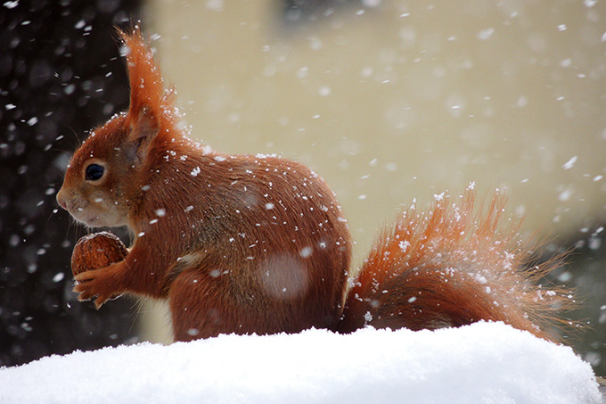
Let me know the depth of the nut.
A) 17cm
B) 49cm
C) 29cm
=> B)
